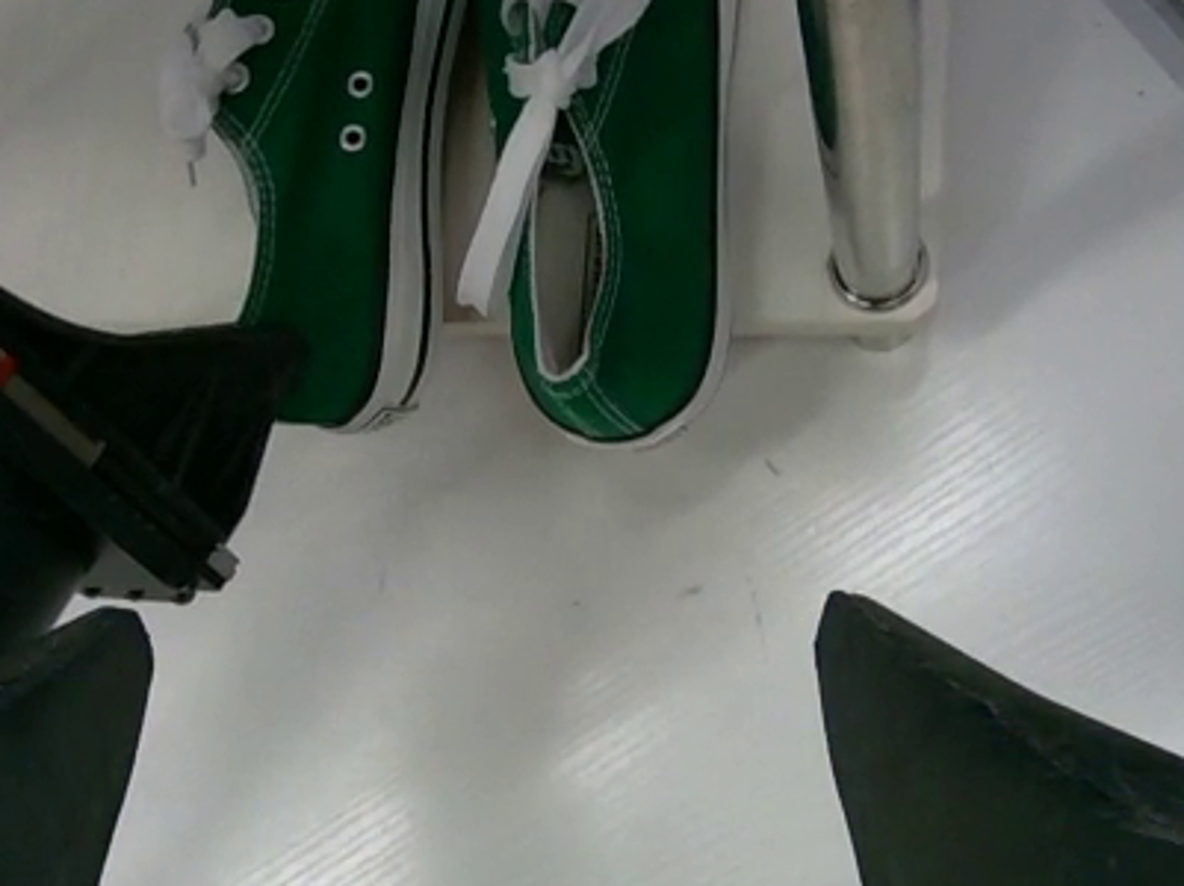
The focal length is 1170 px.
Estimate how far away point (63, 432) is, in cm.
27.8
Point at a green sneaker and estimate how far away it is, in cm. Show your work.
Location: (314, 63)
Endpoints: (167, 72), (443, 98)
Size in the image = √((443 − 167)² + (98 − 72)²) = 277 px
Real size ≈ 8.6 cm
Depth = focal length × real size ÷ size in the image = 1170 × 8.6 ÷ 277 = 36.3 cm
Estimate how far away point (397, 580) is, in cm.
47.5
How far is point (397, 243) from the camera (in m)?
0.366
